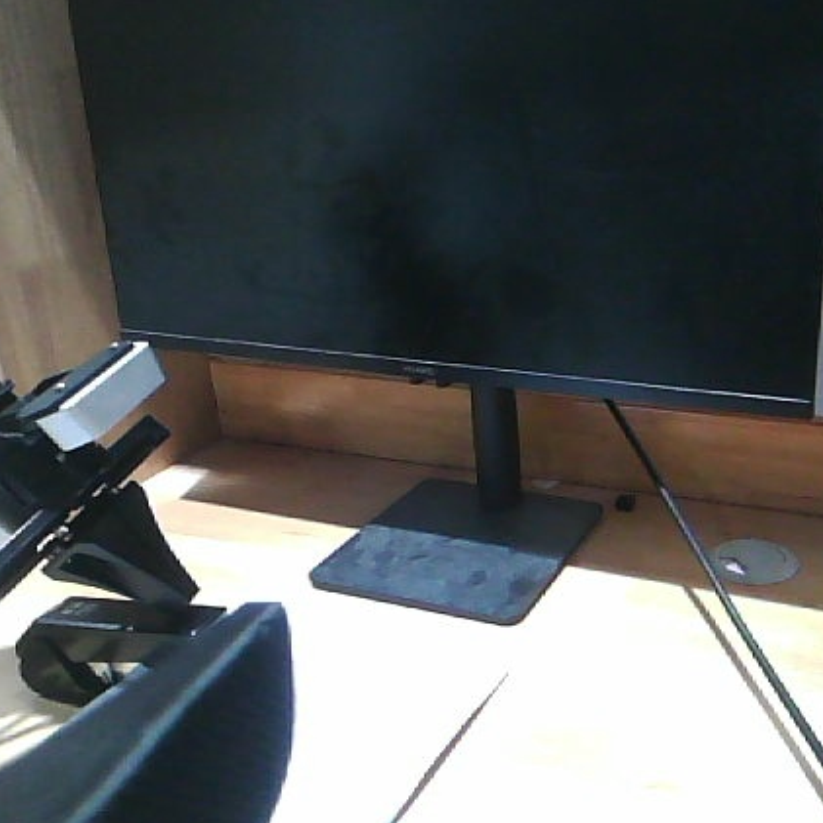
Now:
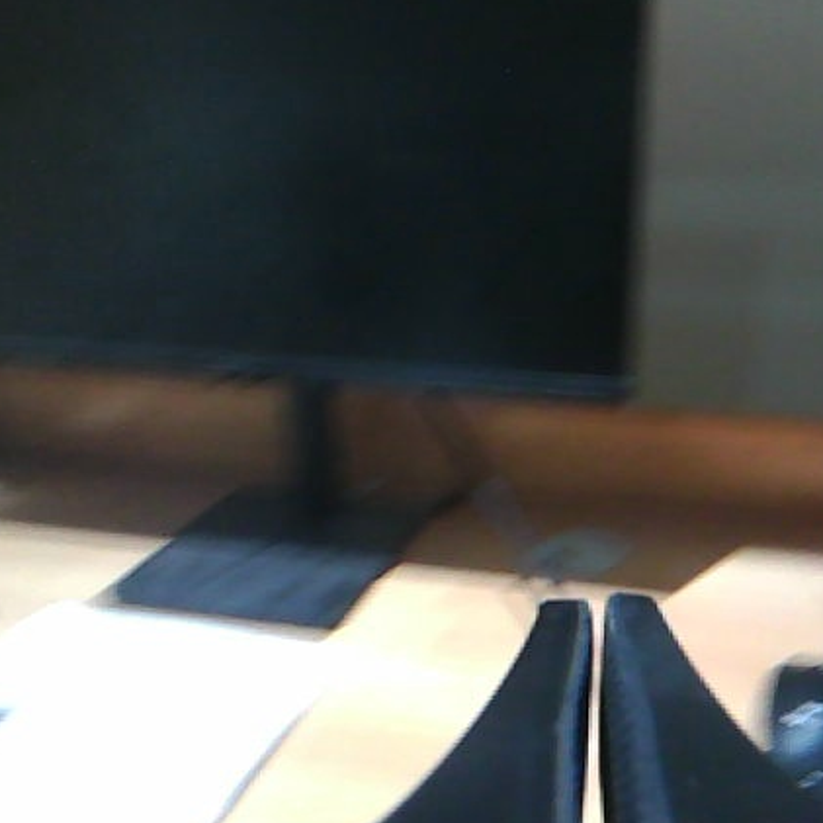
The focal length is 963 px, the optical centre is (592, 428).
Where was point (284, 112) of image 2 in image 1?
[486, 129]
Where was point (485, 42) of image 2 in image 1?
[684, 57]
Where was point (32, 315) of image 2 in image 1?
[250, 317]
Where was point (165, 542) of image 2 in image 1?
[356, 531]
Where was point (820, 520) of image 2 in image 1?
out of view
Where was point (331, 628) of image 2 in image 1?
[515, 620]
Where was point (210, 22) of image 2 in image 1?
[421, 44]
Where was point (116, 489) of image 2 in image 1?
[312, 478]
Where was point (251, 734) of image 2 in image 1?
[439, 721]
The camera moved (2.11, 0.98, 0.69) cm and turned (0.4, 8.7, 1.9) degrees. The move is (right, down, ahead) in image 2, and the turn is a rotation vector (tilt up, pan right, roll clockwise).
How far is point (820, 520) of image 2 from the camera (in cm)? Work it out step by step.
Same point in image 1: out of view, so can't triangulate
Estimated depth ≈ 77.6 cm
